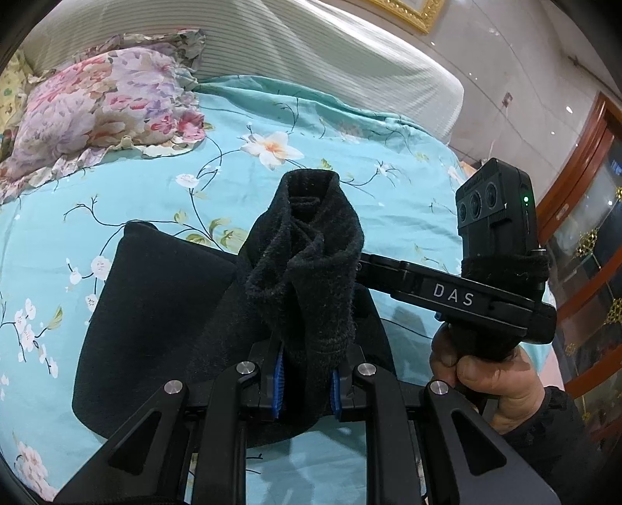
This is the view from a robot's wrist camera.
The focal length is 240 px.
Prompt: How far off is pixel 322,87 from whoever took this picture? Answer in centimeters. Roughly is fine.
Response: 46 centimetres.

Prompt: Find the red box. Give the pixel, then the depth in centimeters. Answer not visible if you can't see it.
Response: not visible

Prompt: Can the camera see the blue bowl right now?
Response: No.

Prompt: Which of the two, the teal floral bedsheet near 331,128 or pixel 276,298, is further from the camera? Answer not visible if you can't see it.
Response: The teal floral bedsheet near 331,128.

